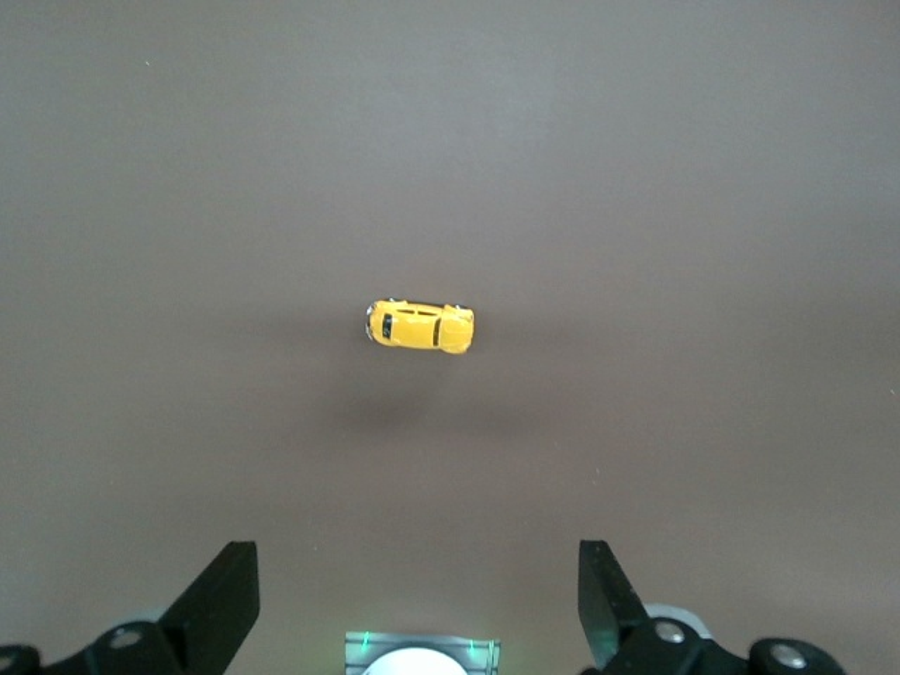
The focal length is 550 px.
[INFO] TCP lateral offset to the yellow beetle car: 33 mm left
